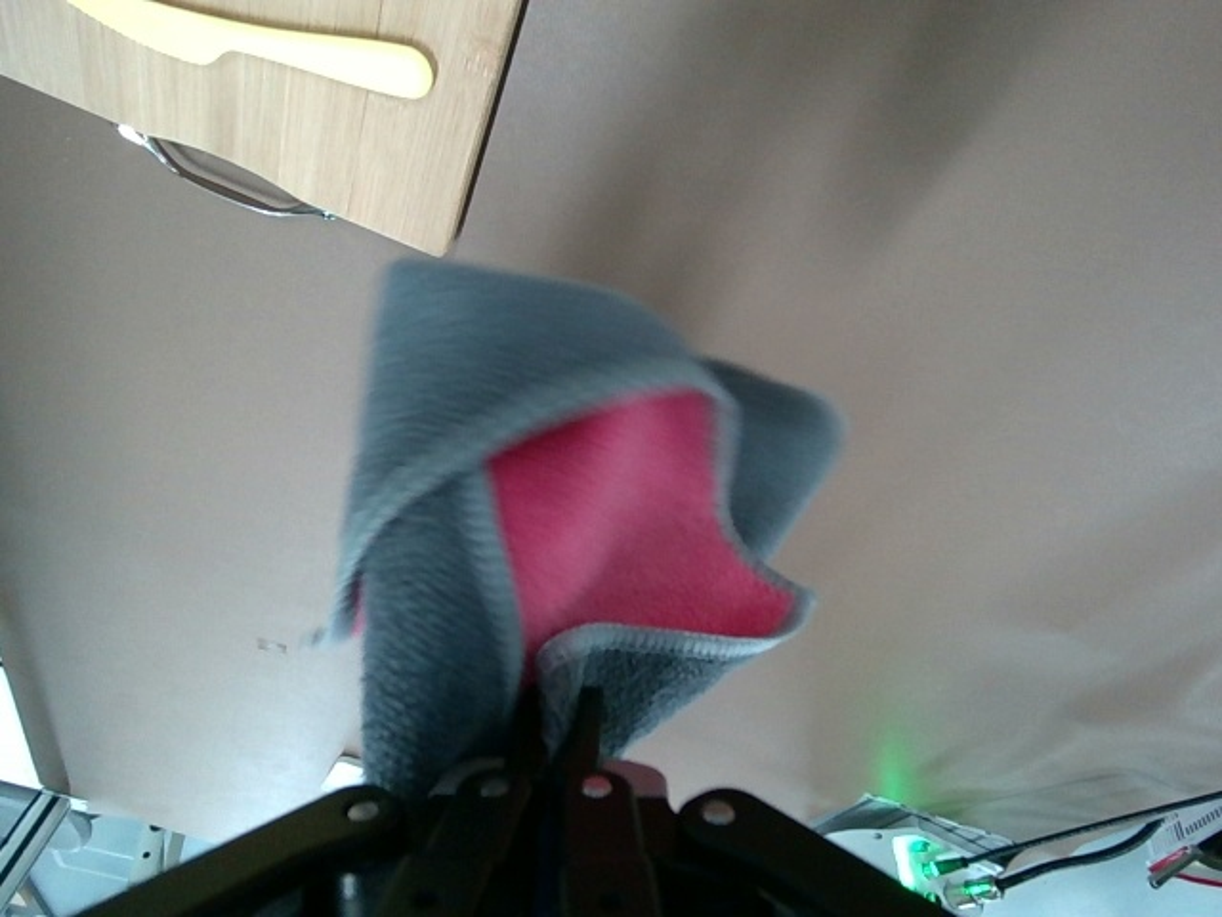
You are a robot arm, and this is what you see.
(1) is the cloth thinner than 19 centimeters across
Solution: yes
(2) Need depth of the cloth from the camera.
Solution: 18.8 centimeters from the camera.
